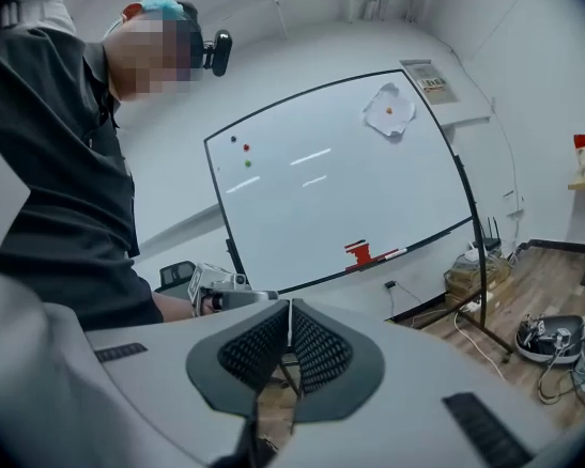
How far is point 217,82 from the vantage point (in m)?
1.19

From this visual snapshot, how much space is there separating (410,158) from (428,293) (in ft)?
3.93

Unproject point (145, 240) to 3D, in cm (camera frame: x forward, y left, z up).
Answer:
(154.8, 173.4, -11.3)

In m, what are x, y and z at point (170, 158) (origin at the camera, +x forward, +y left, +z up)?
(1.352, 1.280, 0.763)

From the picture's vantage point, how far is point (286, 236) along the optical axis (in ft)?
2.39

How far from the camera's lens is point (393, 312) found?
1.19 metres

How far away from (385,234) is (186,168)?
1.71 m

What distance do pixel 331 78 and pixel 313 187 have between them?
1247mm

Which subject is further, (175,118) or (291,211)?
(175,118)

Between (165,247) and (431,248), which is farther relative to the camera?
(165,247)

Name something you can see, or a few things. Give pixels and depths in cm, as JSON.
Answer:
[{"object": "red block", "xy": [359, 254], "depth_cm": 68.0}, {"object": "whiteboard", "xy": [338, 176], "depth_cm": 67.3}]

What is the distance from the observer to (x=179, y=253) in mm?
1500

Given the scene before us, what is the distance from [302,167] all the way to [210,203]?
1000mm

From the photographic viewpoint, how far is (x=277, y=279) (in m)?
0.75

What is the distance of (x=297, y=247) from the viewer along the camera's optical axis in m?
0.72

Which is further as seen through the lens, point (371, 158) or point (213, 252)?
point (213, 252)

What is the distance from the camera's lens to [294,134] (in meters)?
0.69

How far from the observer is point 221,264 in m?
1.43
